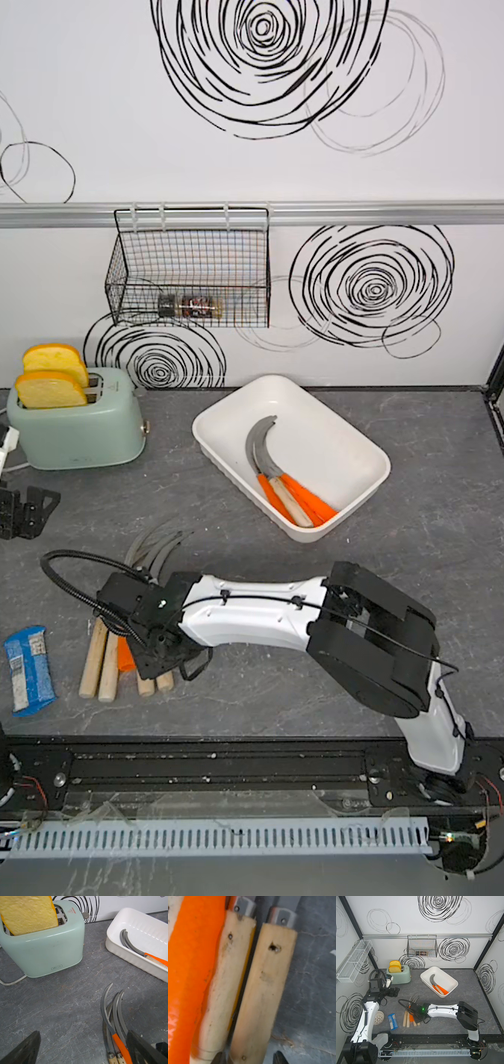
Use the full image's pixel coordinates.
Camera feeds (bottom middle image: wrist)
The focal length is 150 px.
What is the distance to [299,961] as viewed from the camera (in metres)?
0.096

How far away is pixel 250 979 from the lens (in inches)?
3.22

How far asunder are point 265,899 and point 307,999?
0.066m

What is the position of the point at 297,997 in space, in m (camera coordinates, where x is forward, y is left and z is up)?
(0.102, -0.030, -0.011)

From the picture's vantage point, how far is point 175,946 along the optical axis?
0.230ft

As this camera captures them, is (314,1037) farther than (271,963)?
Yes

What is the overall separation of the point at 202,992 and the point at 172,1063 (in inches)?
1.44

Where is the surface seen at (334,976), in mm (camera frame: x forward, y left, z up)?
(95, -52, 3)

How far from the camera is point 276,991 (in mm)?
79

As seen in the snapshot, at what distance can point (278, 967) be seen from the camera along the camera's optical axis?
0.259 feet

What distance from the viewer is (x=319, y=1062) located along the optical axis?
4.37 inches

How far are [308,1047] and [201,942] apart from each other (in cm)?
9.7

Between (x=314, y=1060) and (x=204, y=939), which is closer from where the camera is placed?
(x=204, y=939)

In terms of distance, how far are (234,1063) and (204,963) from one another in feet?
0.177

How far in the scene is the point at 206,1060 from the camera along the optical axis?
9.5 centimetres

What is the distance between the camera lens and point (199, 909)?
7.1 cm

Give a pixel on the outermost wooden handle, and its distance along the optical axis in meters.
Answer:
(262, 991), 0.080 meters

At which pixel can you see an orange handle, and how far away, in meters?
(188, 970), 0.074 meters
